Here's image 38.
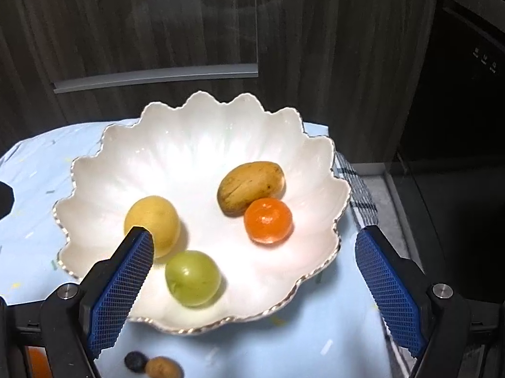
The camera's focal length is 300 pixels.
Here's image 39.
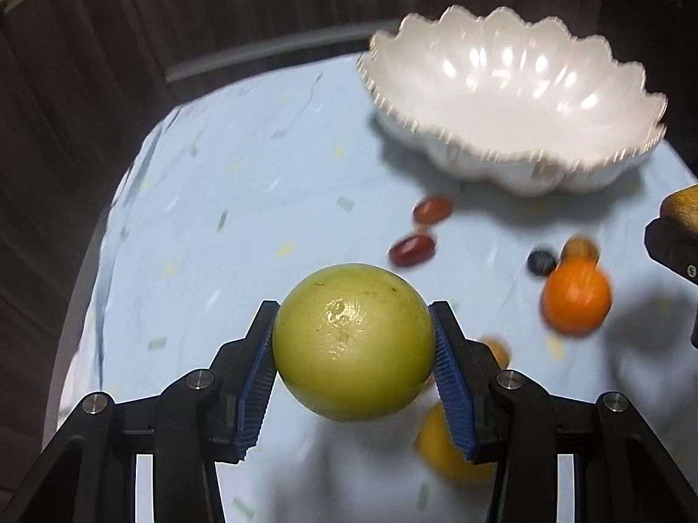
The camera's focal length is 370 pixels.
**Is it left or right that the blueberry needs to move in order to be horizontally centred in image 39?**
left

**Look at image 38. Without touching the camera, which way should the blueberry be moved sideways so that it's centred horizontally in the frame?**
right

